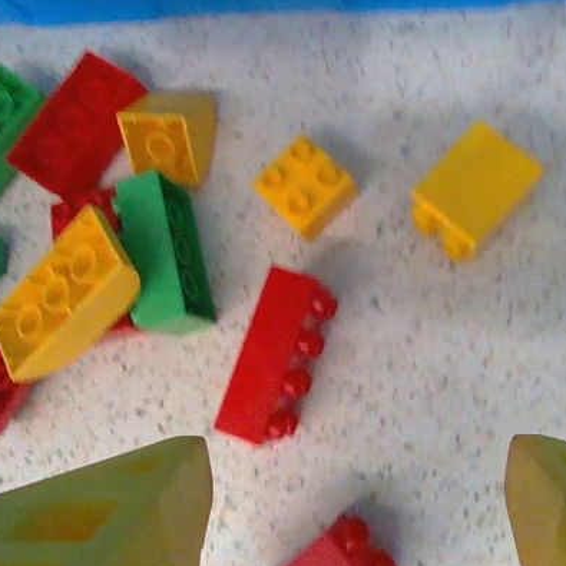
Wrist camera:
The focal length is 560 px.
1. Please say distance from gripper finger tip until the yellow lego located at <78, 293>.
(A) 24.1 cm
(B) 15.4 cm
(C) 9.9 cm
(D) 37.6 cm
(B) 15.4 cm
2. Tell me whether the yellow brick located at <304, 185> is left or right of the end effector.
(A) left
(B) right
(A) left
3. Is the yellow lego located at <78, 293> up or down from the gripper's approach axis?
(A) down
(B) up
(A) down
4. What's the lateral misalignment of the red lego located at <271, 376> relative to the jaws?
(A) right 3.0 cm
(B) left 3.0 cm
(B) left 3.0 cm
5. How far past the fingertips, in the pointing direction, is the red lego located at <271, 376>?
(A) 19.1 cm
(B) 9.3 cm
(B) 9.3 cm
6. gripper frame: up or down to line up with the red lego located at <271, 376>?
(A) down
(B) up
(A) down
